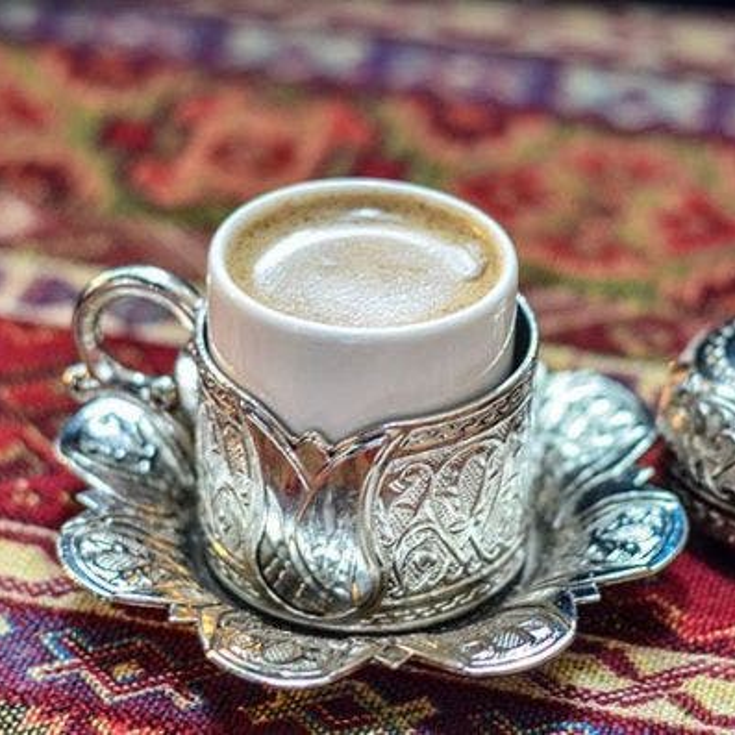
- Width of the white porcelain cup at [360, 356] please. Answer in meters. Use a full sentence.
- The breadth of the white porcelain cup at [360, 356] is about 0.054 m.
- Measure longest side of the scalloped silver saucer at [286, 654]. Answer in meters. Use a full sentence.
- The length of the scalloped silver saucer at [286, 654] is about 0.118 m.
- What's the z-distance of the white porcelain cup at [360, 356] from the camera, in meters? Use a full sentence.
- The depth of the white porcelain cup at [360, 356] is 0.493 m.
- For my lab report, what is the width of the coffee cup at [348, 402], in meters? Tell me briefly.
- Measured across, the coffee cup at [348, 402] comes to 0.066 m.
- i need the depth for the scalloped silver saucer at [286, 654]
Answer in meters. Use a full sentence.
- Seen from the camera, the scalloped silver saucer at [286, 654] lies at a depth of 0.496 m.
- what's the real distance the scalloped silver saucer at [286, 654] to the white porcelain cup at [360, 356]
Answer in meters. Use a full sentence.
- As the crow flies, the scalloped silver saucer at [286, 654] to the white porcelain cup at [360, 356] is 0.054 m.
